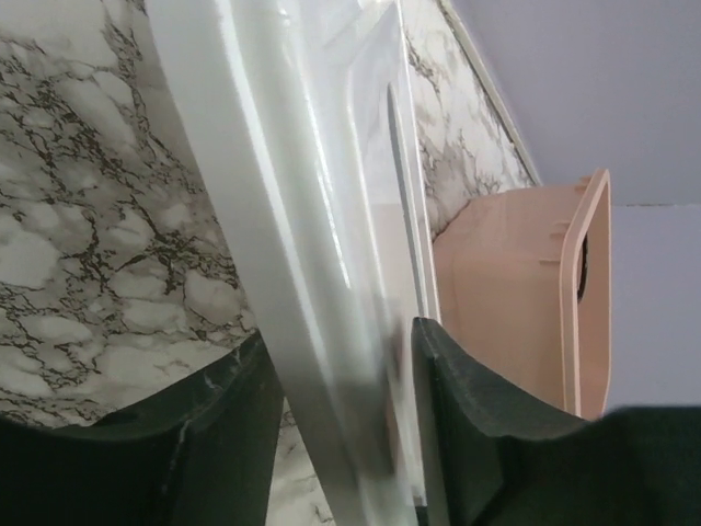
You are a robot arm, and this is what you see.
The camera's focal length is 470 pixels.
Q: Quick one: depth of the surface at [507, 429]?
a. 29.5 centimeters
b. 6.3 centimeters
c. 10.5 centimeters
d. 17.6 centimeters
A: b.
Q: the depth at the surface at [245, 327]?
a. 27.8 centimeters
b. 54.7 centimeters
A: a.
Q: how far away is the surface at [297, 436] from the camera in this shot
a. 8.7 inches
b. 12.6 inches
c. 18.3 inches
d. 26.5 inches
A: b.
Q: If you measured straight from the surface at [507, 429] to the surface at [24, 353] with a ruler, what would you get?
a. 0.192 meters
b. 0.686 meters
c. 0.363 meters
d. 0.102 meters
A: a.
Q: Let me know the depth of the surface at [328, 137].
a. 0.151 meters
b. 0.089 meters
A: b.
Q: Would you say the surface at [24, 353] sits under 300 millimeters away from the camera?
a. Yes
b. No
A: a.
